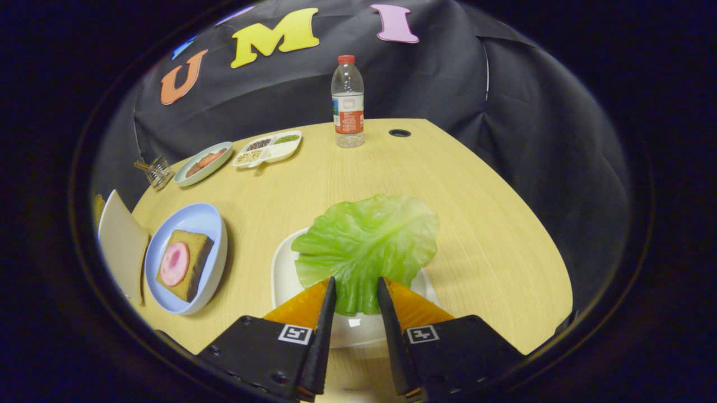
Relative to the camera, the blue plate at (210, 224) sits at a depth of 19.5 centimetres.
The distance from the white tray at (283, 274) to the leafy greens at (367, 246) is 9.4 centimetres.
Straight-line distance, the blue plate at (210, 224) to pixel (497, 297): 38.3 centimetres.
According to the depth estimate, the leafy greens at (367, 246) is 16.9 centimetres from the camera.
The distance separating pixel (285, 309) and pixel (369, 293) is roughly 7.8 centimetres.
